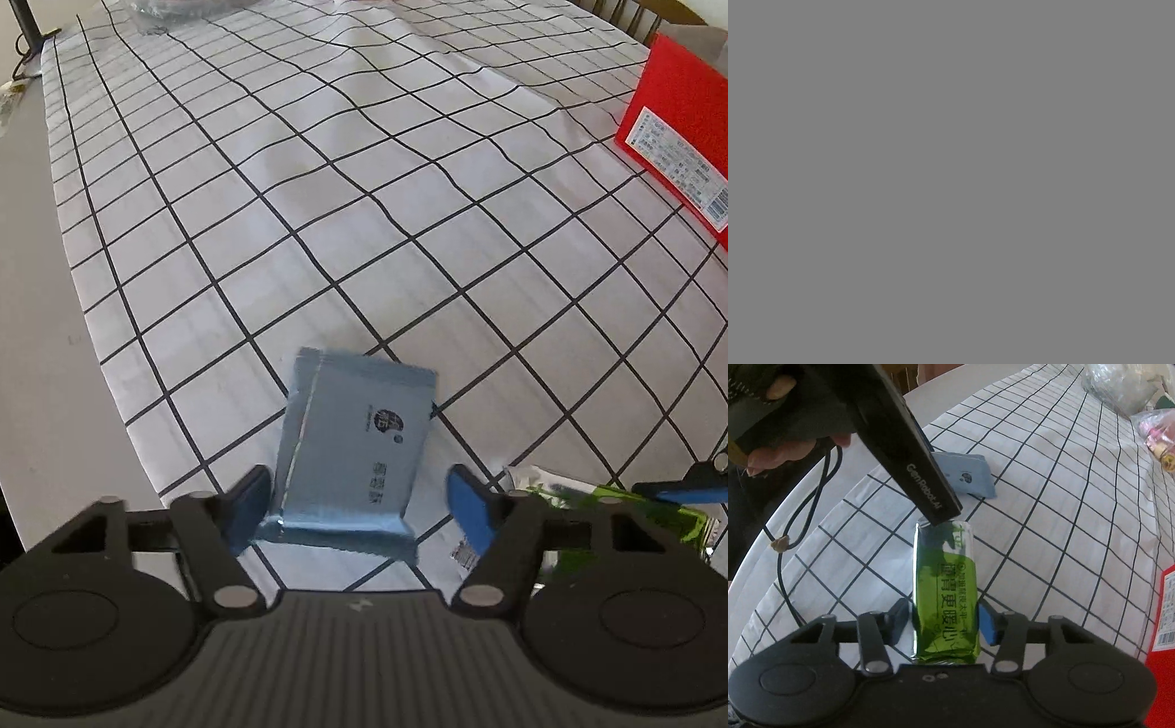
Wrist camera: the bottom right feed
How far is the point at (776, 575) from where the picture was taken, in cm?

16.9 cm

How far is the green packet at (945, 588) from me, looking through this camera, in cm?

15.1 cm

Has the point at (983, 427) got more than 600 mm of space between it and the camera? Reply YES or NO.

NO

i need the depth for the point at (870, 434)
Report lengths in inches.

3.0 in

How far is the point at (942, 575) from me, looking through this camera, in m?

0.155 m

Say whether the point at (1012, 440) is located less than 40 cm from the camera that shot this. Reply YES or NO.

YES

